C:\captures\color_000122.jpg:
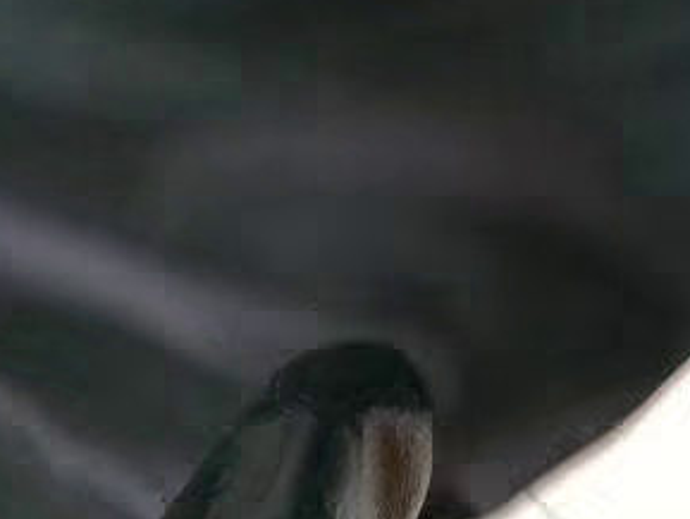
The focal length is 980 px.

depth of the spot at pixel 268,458 7.0 cm
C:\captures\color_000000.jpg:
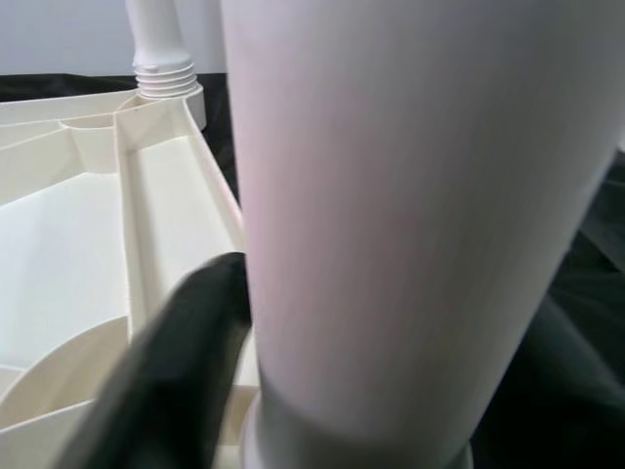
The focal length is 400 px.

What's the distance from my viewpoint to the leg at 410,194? 4.3 cm
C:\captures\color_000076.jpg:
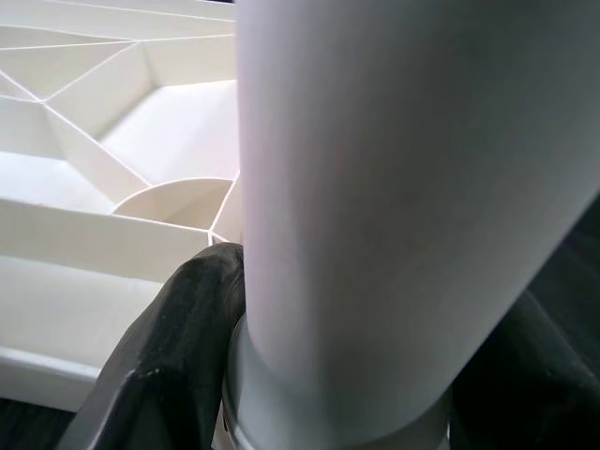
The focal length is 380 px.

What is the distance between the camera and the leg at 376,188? 4.8 cm
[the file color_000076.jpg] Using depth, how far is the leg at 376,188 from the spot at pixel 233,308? 3.6 cm
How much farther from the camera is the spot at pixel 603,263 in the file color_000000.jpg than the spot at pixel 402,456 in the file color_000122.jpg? 13.0 cm
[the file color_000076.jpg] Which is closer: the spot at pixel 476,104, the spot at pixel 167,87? the spot at pixel 476,104
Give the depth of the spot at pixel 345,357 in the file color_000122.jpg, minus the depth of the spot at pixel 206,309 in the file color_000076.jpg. 3.0 cm
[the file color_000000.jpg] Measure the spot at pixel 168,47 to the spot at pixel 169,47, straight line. 0.1 cm
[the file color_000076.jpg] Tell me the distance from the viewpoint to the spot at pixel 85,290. 15.6 cm
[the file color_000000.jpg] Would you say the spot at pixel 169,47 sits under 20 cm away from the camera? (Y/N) N
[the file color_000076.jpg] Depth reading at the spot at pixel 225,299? 6.8 cm
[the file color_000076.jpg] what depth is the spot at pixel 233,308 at 6.9 cm
